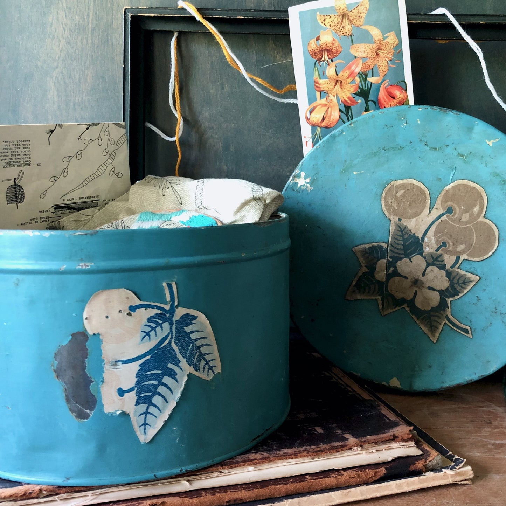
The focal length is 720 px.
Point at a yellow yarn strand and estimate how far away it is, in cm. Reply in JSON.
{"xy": [177, 104], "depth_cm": 72.2}
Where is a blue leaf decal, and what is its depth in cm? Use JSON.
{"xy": [148, 353], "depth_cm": 49.2}
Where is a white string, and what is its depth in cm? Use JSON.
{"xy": [170, 94], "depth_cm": 72.1}
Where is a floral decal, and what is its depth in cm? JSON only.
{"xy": [426, 253], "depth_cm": 62.8}
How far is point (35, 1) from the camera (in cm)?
70.6
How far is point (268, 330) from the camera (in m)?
0.544
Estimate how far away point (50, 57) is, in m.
0.713
